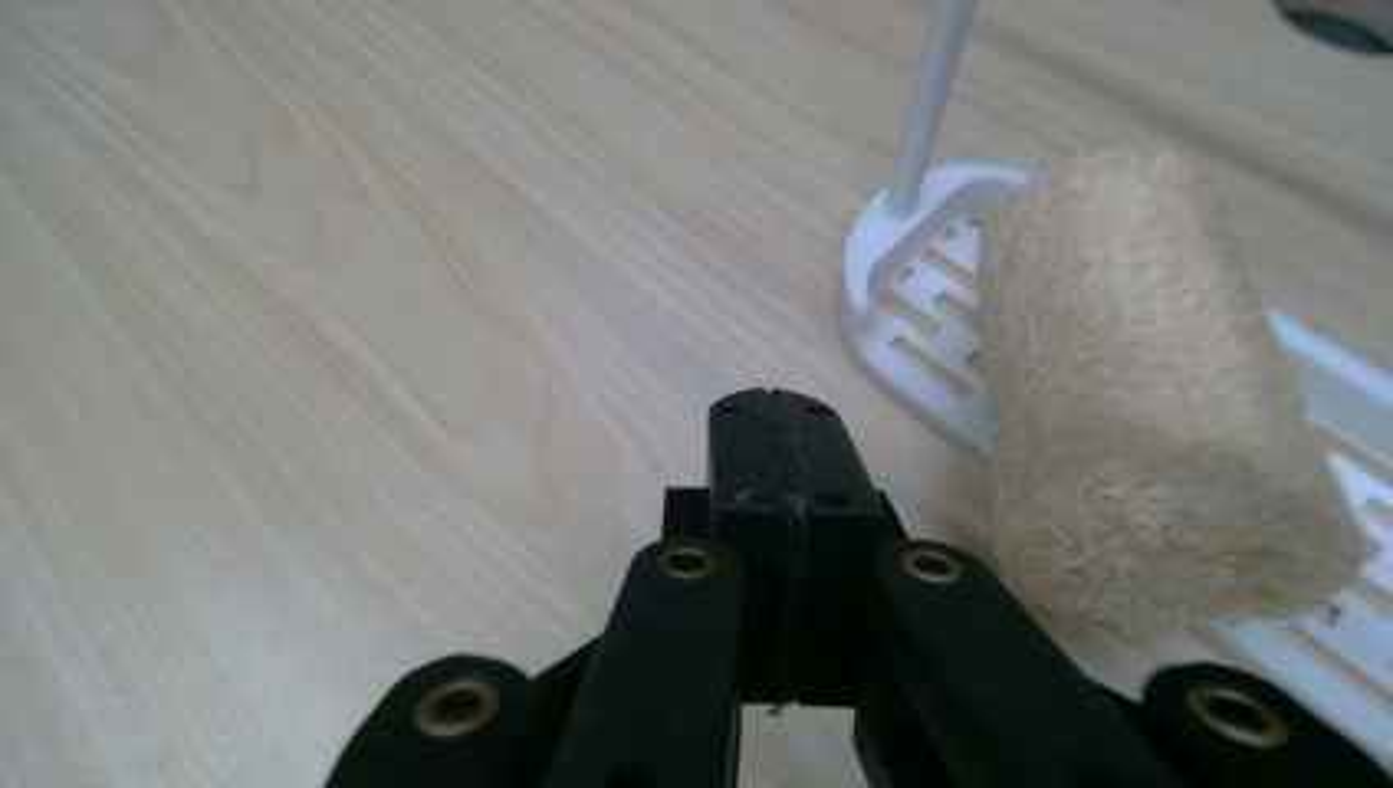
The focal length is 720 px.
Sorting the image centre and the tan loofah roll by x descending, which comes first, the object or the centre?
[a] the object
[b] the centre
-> [a] the object
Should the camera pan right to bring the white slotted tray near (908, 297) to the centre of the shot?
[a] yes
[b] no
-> [a] yes
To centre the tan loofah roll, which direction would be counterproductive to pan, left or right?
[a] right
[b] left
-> [b] left
